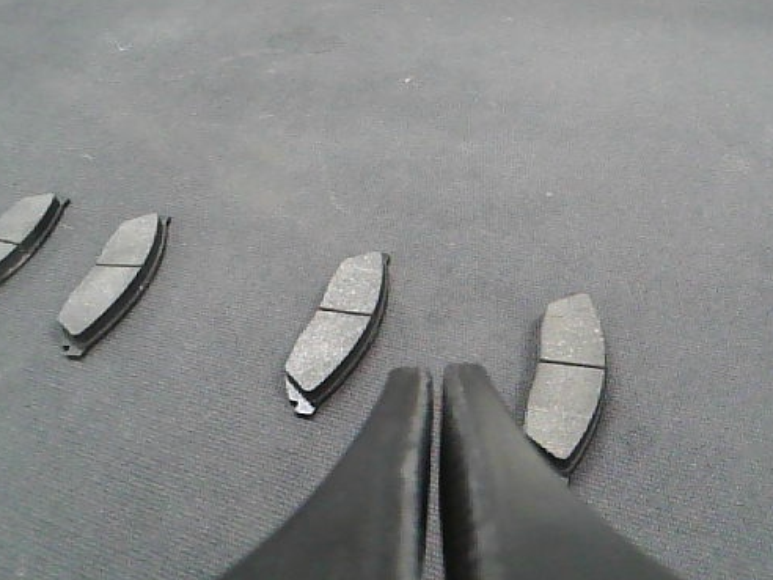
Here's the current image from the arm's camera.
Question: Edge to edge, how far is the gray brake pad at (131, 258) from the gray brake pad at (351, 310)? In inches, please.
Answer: Roughly 4.6 inches.

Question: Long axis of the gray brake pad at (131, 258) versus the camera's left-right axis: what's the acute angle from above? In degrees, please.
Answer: Roughly 75 deg.

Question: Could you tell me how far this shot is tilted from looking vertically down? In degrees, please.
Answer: Roughly 44 deg.

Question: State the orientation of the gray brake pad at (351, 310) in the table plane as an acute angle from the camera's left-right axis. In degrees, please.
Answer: Roughly 70 deg.

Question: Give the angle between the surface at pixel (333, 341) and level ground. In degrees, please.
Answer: Roughly 4 deg.

